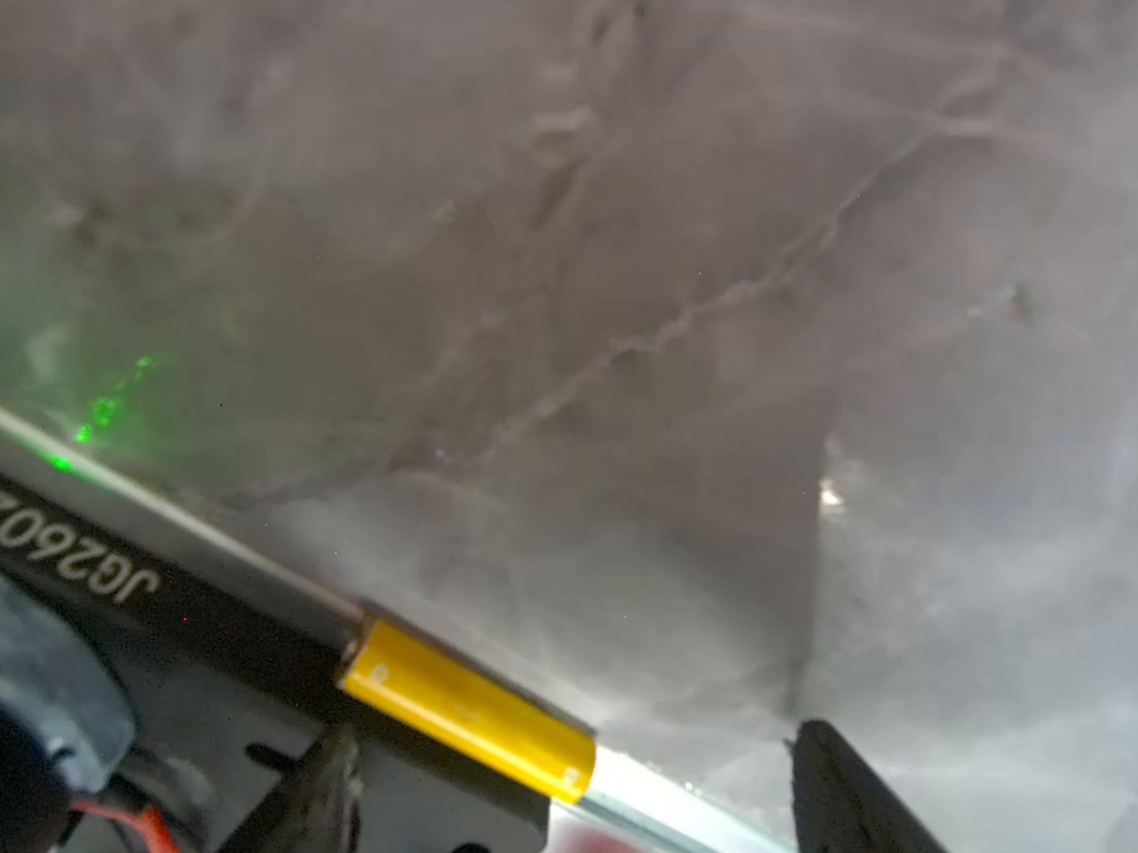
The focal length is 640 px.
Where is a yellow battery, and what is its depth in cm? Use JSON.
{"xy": [469, 713], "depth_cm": 9.8}
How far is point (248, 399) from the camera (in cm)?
7.9
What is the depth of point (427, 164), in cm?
6.3
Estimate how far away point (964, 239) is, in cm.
6.4
